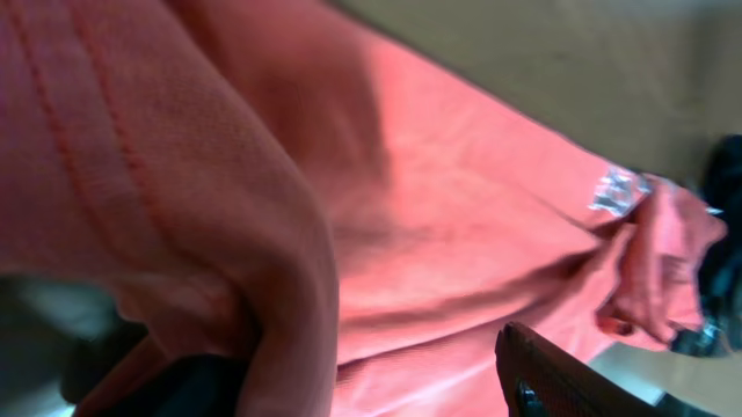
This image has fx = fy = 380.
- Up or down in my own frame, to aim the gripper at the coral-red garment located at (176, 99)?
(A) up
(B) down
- A
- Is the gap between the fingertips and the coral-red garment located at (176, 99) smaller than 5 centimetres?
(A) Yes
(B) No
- B
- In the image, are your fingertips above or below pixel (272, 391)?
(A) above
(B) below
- A
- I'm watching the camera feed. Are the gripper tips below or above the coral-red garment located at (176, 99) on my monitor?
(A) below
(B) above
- A
